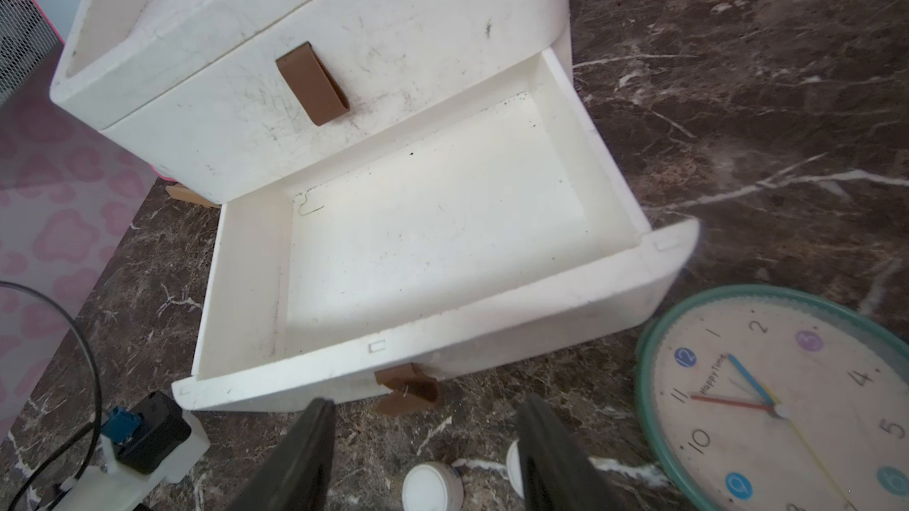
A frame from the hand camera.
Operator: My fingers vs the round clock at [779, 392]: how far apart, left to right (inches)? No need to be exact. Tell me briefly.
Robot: For the round clock at [779, 392]: 7 inches to the right.
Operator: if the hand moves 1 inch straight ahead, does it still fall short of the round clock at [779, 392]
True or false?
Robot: true
